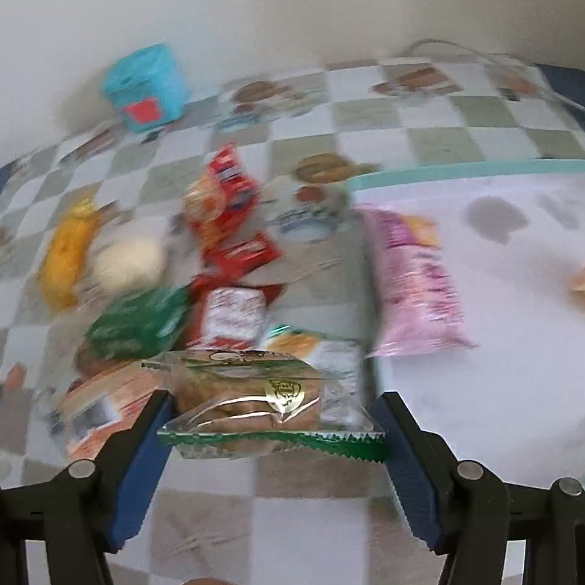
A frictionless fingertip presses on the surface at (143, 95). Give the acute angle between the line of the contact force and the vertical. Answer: 80 deg.
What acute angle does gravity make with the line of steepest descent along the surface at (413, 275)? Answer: 79 deg.
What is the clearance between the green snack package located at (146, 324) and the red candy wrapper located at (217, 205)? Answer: 0.051 m.
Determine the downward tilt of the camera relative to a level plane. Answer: 59 deg.
